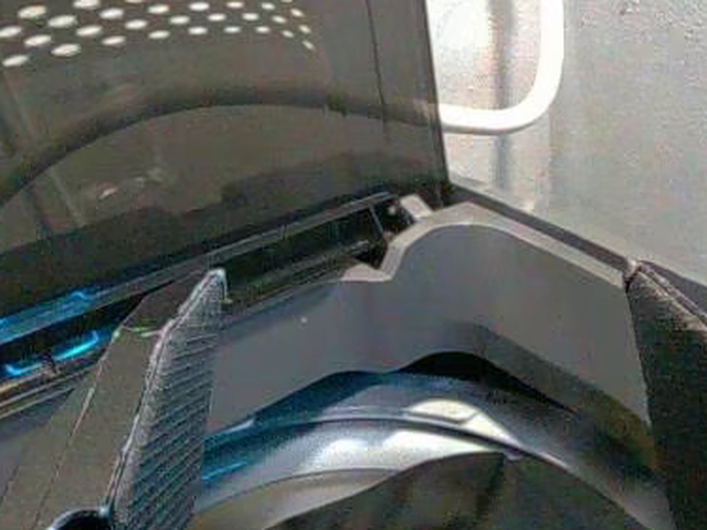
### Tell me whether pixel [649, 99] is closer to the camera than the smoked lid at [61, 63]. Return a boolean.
False

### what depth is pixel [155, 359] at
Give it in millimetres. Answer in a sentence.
Relative to the camera, pixel [155, 359] sits at a depth of 85 mm.

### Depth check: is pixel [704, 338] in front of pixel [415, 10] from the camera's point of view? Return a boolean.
True

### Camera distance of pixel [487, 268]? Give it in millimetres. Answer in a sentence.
The z-distance from the camera to pixel [487, 268] is 438 mm.

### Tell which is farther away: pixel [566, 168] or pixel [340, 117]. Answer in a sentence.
Of pixel [566, 168] and pixel [340, 117], the camera is farther from pixel [566, 168].

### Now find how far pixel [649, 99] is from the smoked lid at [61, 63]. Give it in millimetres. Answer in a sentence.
Measured in 3D, the distance from the smoked lid at [61, 63] to pixel [649, 99] is 573 mm.

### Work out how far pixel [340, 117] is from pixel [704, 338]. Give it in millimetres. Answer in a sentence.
The straight-line distance between pixel [340, 117] and pixel [704, 338] is 343 mm.

